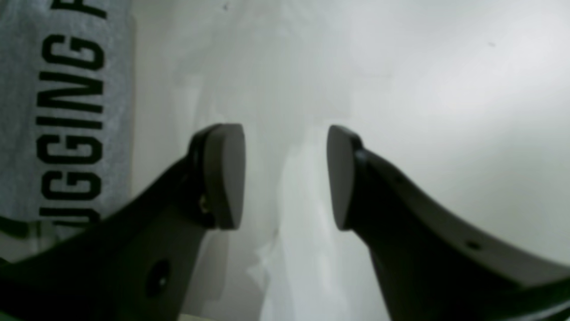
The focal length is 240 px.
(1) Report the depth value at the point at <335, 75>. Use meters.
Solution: 0.207
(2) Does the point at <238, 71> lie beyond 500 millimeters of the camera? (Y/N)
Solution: N
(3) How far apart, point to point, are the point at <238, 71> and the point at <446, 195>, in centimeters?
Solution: 20.3
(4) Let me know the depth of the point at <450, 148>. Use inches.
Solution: 8.0
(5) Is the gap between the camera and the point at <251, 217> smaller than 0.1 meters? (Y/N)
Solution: N
